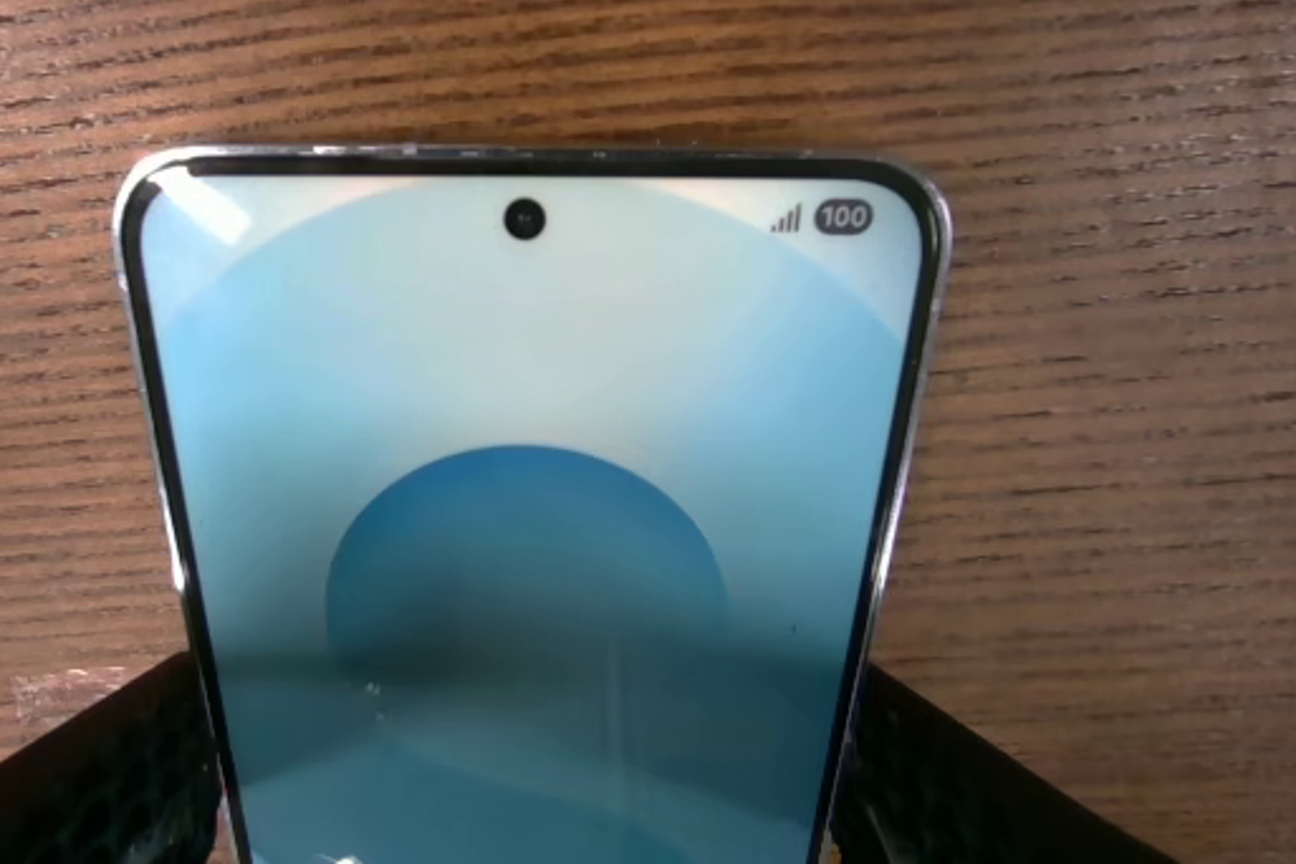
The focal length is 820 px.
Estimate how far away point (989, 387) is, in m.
0.083
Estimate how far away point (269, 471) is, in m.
0.079
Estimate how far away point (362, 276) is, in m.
0.071
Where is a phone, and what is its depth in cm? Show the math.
Position in the image: (529, 370)
Endpoints: (165, 505), (898, 505)
Size in pixels = 898 - 165 = 733 px
True size ~ 7.2 cm
Distance from the camera = focal length * true size / size in pixels = 820 * 7.2 / 733 = 8.1 cm
